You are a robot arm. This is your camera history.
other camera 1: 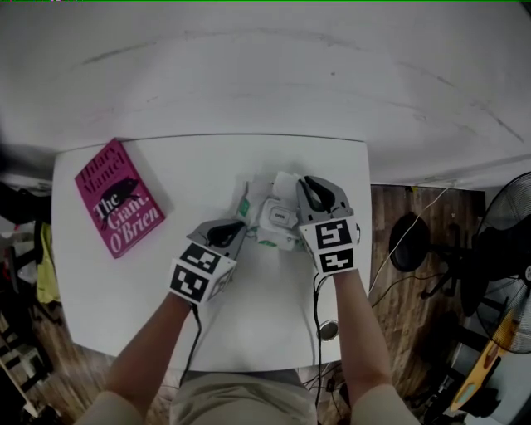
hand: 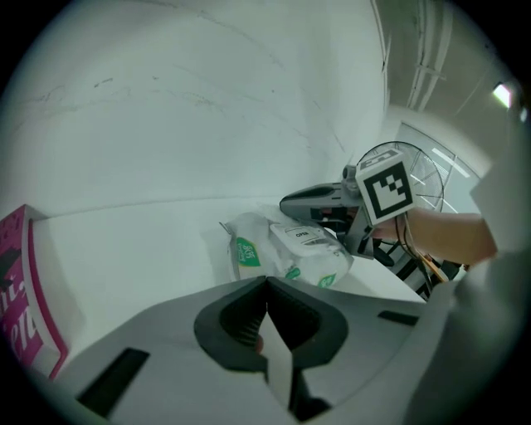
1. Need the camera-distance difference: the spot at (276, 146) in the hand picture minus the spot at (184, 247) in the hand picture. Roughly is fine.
157mm
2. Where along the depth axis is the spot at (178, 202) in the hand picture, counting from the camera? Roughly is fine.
200mm
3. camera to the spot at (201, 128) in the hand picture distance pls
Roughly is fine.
165mm
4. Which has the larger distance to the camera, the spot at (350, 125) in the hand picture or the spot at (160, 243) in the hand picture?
the spot at (350, 125) in the hand picture
